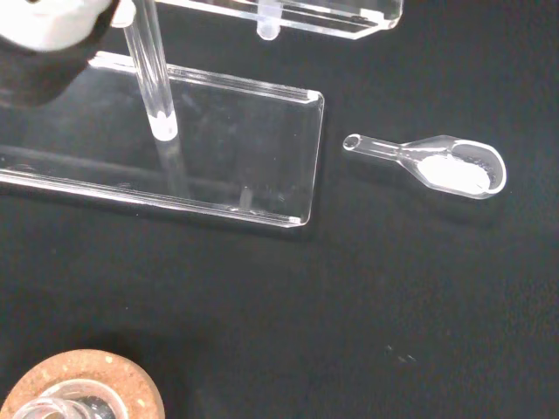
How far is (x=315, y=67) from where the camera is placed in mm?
373

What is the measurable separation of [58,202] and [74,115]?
0.058 m

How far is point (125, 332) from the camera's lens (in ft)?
0.999

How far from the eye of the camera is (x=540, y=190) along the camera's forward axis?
0.363 metres

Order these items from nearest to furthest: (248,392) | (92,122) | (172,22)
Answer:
(248,392) → (92,122) → (172,22)

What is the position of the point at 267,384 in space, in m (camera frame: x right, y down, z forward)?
(-0.008, 0.099, 0.304)

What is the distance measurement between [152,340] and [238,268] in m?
0.064

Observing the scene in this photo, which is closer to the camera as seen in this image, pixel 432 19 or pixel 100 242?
pixel 100 242

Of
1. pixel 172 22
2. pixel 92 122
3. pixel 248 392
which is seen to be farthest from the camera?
pixel 172 22

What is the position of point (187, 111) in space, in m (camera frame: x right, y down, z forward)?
(-0.062, -0.065, 0.351)

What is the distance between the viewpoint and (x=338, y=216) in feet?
1.118

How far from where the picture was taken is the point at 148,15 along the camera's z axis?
8.96 inches

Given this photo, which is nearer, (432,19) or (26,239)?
(26,239)

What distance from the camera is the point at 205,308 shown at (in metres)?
0.314

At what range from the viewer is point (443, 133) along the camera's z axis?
368 millimetres

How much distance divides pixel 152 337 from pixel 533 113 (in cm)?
29.8

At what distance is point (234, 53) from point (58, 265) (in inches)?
7.09

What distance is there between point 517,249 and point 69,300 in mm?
278

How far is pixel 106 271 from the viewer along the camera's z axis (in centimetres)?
31.4

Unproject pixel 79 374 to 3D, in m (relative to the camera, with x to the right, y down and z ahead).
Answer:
(-0.102, 0.083, 0.271)

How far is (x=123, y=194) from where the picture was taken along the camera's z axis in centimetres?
32.9

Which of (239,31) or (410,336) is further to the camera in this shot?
(239,31)

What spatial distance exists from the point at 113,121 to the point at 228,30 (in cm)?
10.4
